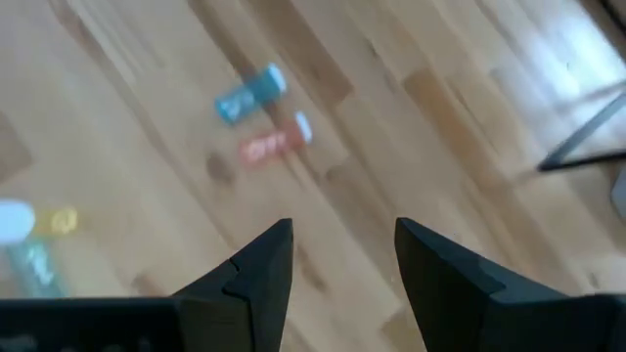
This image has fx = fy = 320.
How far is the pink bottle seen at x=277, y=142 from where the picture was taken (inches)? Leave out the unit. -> 11.7
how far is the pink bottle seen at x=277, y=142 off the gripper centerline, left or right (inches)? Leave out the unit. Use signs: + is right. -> -2.0
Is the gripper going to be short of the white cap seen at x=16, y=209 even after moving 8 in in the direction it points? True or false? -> false
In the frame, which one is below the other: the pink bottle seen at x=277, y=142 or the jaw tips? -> the jaw tips
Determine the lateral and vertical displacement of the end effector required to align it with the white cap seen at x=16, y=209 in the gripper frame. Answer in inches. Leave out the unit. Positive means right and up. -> (-8.2, -1.4)
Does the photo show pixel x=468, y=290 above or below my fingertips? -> below
